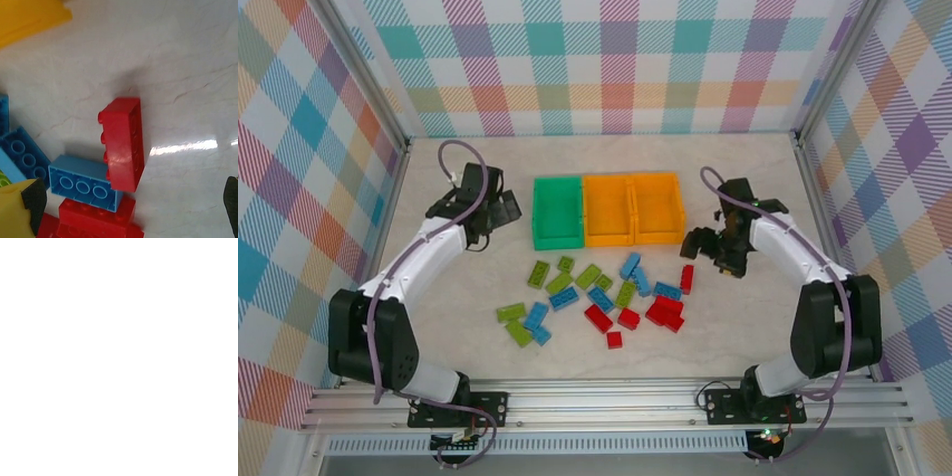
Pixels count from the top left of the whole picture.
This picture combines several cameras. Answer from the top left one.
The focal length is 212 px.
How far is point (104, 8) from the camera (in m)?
0.145
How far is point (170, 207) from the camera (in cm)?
19.2
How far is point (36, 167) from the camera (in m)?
0.200
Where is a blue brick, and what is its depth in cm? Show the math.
Pixel: (85, 183)
Opposite edges: (49, 170), (122, 191)
Span in pixels = sqrt((122 - 49)**2 + (191 - 170)**2) = 76 px
True span ~ 6.6 cm
Depth = focal length * true span / span in pixels = 212 * 6.6 / 76 = 18.4 cm
